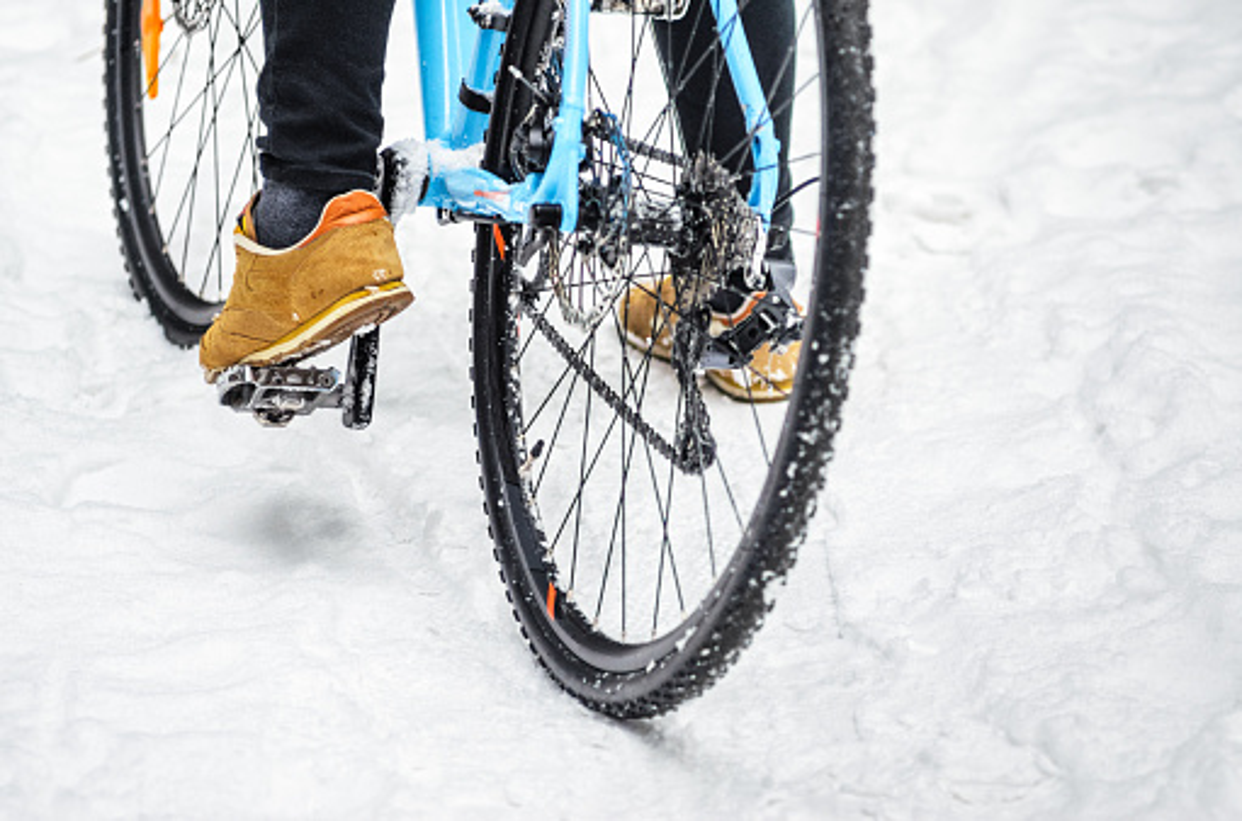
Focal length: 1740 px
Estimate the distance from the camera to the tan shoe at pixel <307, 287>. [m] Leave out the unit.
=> 1.39
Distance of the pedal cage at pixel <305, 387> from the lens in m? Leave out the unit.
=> 1.45
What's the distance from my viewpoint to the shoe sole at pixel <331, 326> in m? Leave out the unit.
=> 1.39
